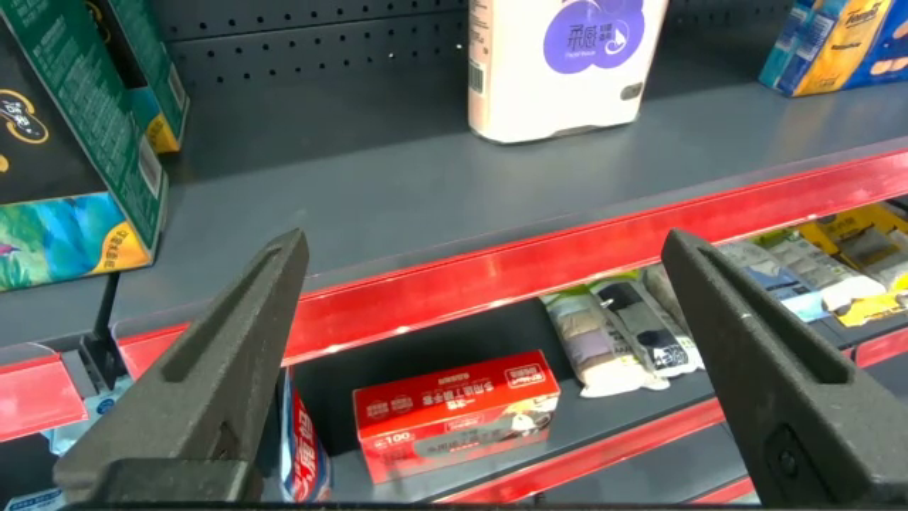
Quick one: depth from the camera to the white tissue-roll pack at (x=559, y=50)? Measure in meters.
0.339 m
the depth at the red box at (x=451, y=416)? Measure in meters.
0.529 m
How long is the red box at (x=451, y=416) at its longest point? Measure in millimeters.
237 mm
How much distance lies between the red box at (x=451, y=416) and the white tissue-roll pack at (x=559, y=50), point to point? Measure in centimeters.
38.9 cm
